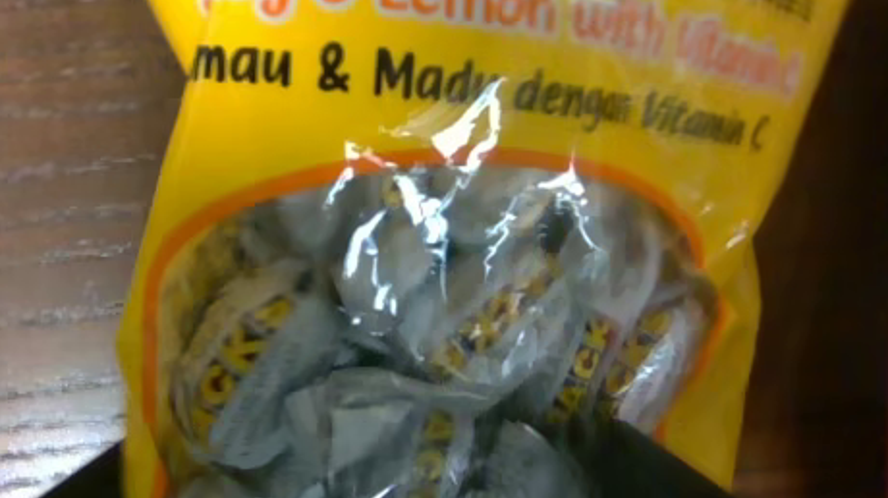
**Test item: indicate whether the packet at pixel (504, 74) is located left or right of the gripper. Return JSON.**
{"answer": "right"}

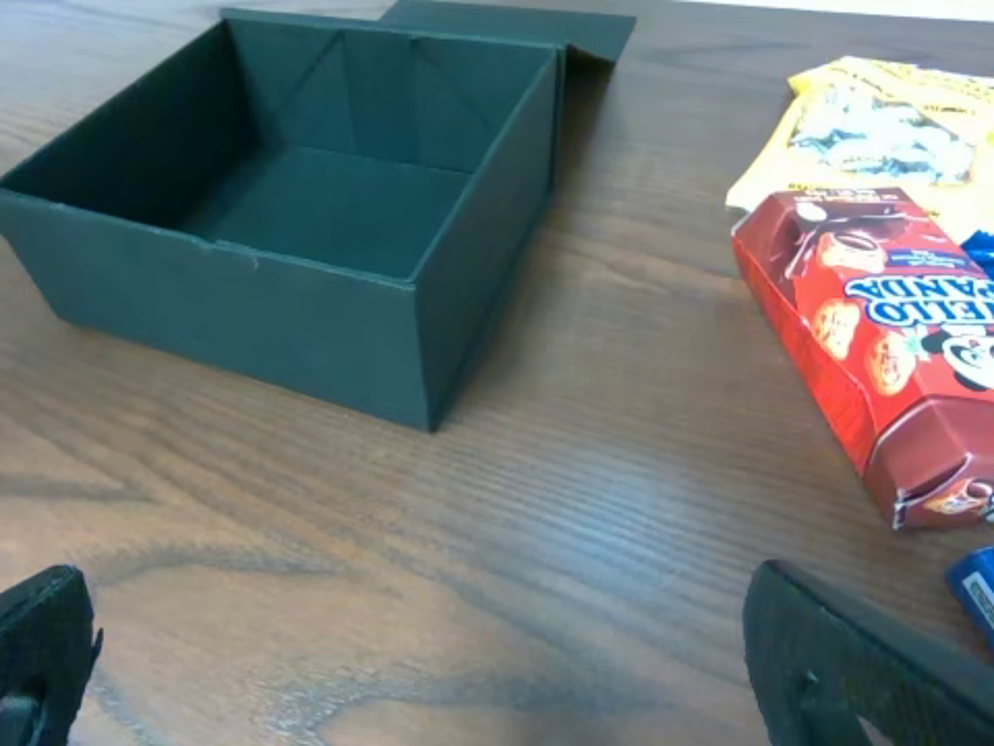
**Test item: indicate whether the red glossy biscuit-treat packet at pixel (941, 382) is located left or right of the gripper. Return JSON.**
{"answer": "right"}

